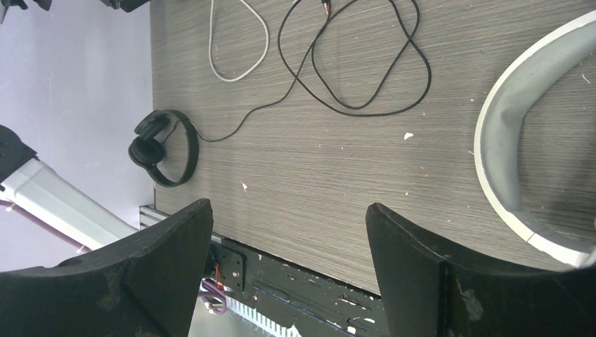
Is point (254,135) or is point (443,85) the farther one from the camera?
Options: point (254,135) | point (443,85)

point (254,135)

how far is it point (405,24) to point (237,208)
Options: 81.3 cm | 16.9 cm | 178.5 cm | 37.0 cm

37.0 cm

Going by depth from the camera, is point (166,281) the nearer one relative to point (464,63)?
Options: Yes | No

Yes

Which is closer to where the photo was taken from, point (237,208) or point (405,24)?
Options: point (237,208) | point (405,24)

point (405,24)

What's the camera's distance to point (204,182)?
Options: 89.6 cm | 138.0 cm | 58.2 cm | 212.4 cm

58.2 cm

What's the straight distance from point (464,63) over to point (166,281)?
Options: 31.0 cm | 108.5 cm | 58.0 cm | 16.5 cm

31.0 cm

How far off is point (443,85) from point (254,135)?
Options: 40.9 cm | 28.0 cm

28.0 cm

